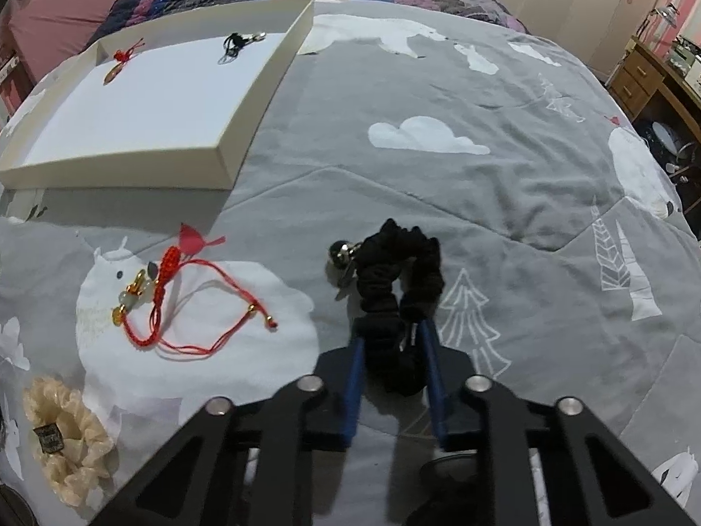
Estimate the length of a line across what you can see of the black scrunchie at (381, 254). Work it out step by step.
True size ≈ 7.0 cm
Edges: (398, 392), (399, 227)
Apparent size = sqrt((399 - 398)^2 + (392 - 227)^2) = 165 px
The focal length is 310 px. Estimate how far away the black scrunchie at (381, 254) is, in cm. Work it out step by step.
Depth = focal length * true size / apparent size = 310 * 7.0 / 165 = 13.2 cm
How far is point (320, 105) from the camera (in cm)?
19.8
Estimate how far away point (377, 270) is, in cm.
12.6
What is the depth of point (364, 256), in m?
0.128
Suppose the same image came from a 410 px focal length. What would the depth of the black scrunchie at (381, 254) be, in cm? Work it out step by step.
Depth = focal length * true size / apparent size = 410 * 7.0 / 165 = 17.4 cm
